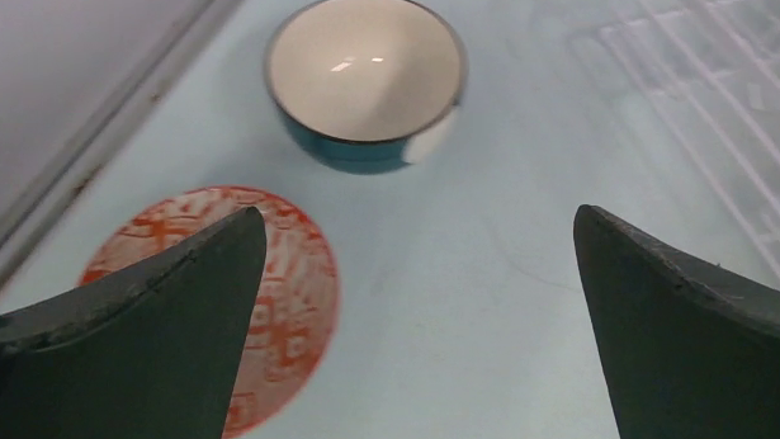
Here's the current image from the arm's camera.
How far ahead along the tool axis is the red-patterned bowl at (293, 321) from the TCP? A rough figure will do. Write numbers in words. Three centimetres
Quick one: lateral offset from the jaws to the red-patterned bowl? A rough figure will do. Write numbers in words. Six centimetres to the left
